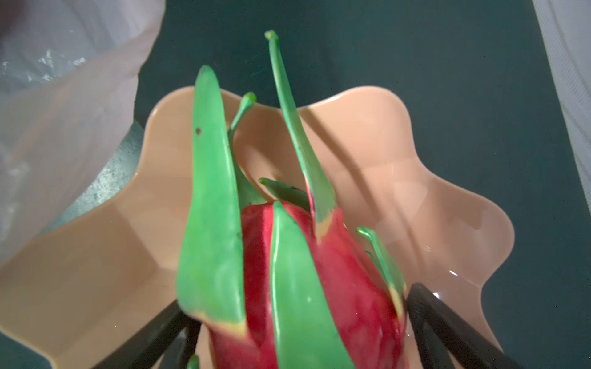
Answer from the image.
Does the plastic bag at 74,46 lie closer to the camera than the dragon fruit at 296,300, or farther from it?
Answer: farther
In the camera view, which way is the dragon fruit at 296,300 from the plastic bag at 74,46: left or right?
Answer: right
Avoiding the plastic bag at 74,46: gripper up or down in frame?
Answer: down
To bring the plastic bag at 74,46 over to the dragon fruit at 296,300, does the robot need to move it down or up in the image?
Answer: down
